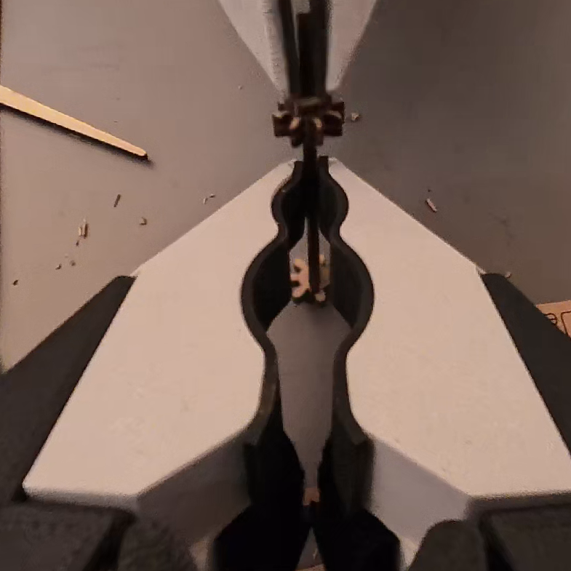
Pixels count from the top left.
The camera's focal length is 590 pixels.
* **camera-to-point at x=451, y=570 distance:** 0.060 metres
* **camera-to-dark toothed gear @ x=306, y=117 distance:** 0.113 metres
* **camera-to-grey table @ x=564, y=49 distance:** 0.189 metres
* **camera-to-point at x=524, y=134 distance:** 0.180 metres
